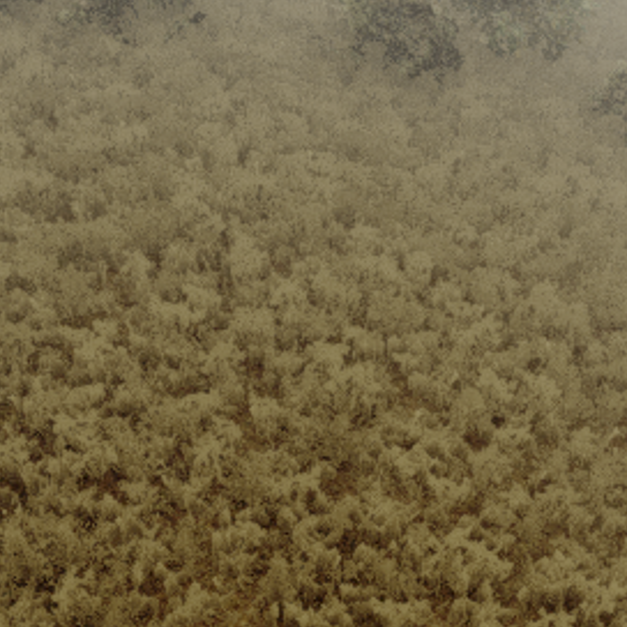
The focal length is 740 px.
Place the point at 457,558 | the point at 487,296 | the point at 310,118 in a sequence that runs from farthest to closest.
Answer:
the point at 310,118
the point at 487,296
the point at 457,558

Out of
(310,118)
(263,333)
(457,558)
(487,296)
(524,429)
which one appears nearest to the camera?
(457,558)

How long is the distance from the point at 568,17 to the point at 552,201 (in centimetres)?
500

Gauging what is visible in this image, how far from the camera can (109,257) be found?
37.3 feet

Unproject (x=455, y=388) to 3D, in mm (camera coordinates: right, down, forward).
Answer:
(1967, 1041, 9858)

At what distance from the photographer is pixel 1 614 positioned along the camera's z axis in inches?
254

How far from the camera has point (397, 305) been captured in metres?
10.1

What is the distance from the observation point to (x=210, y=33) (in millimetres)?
18556

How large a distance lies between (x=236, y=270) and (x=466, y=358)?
3.37 metres

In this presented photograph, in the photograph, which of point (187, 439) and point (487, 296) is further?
point (487, 296)

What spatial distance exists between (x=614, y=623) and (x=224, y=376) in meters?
5.35

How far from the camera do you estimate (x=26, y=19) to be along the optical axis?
16.9 m

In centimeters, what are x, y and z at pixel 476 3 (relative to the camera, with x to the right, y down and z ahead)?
(372, -667, 1696)

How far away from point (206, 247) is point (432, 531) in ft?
18.4

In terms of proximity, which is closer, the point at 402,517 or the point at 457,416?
the point at 402,517

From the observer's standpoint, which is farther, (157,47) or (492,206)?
(157,47)

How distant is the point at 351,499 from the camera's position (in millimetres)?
7890

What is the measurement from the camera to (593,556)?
284 inches

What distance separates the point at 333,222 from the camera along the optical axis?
12190mm

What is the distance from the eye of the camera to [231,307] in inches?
418

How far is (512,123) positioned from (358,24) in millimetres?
3735

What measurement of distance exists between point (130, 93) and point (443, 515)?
10.1 meters

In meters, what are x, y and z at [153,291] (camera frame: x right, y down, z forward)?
(-2.05, -0.20, 10.77)
